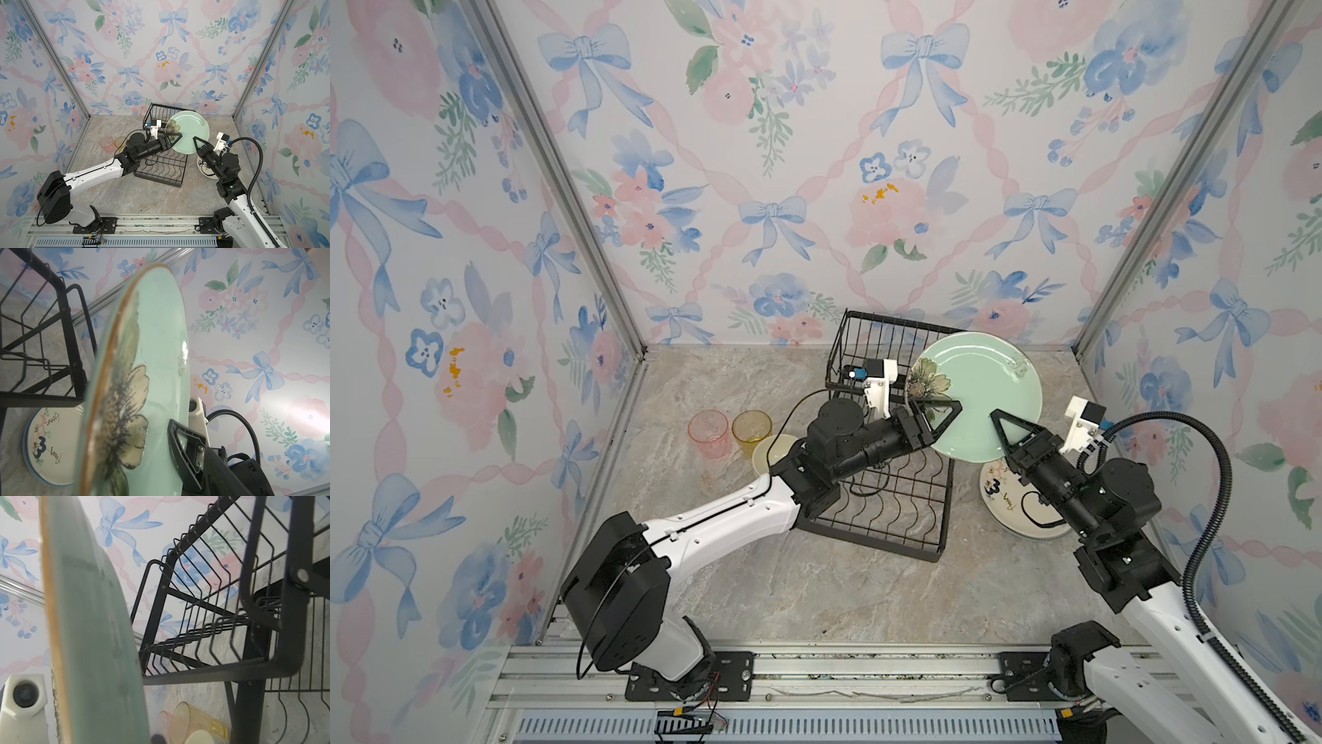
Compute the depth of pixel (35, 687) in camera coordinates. 24.2 centimeters
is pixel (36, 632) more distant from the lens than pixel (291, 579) yes
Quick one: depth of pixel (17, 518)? 66.8 centimeters
